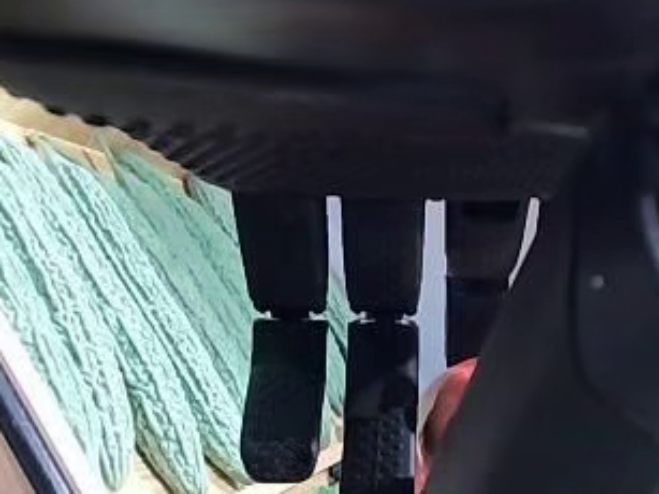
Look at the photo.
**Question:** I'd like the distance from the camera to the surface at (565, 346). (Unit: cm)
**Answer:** 5.4 centimetres

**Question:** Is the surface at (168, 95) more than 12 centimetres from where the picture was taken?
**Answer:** No

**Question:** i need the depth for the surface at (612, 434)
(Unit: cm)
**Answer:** 5.2 centimetres

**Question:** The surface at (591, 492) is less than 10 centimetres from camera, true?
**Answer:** Yes

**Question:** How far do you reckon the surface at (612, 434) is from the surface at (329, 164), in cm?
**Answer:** 4.4 centimetres

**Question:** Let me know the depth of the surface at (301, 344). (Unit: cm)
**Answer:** 15.1 centimetres

